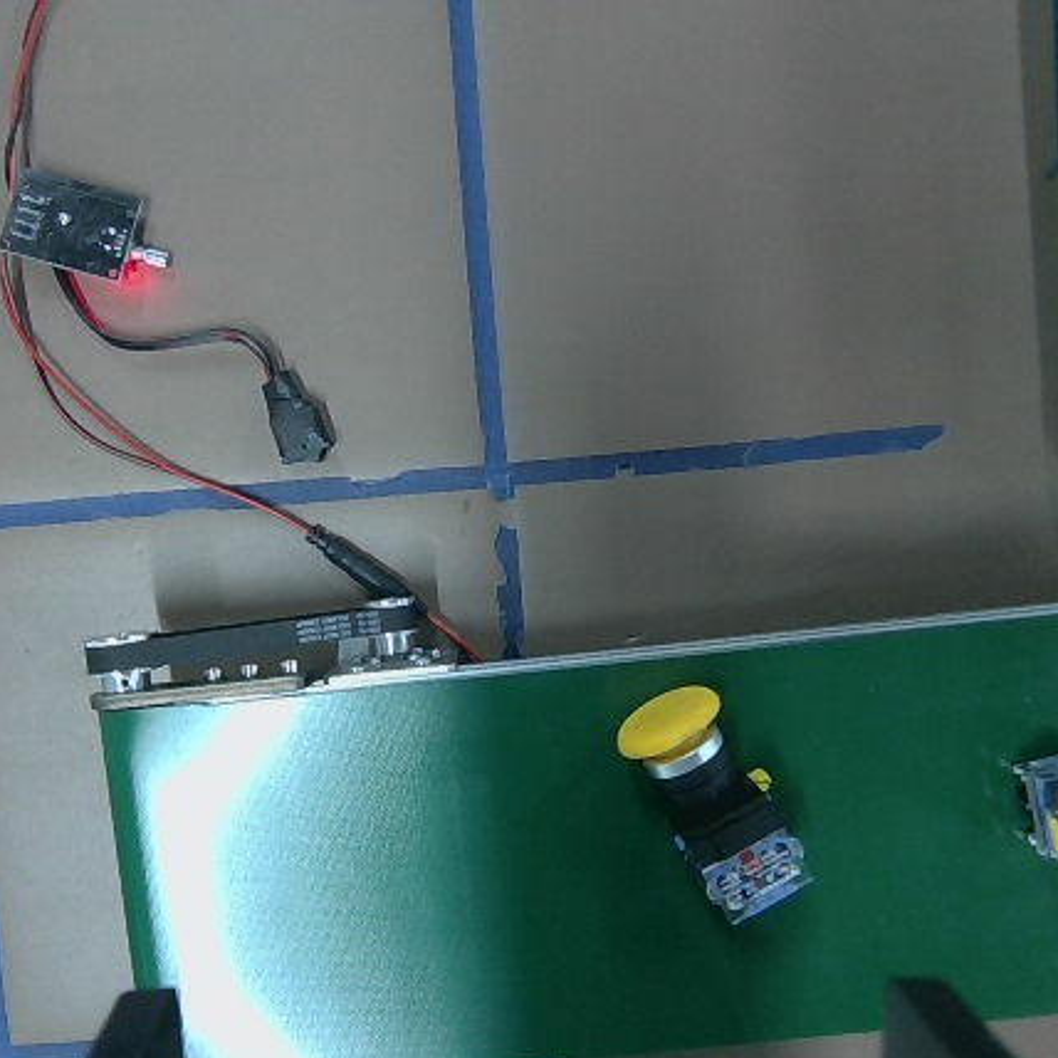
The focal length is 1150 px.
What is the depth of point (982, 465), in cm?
47.7
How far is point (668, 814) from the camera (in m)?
0.42
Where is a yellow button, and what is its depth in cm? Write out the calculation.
Position in the image: (671, 718)
Edges: (618, 741), (720, 703)
Size in pixels = √((720 − 618)² + (741 − 703)²) = 109 px
True size ≈ 3.9 cm
Depth = focal length × true size ÷ size in pixels = 1150 × 3.9 ÷ 109 = 41.1 cm
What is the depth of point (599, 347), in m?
0.48
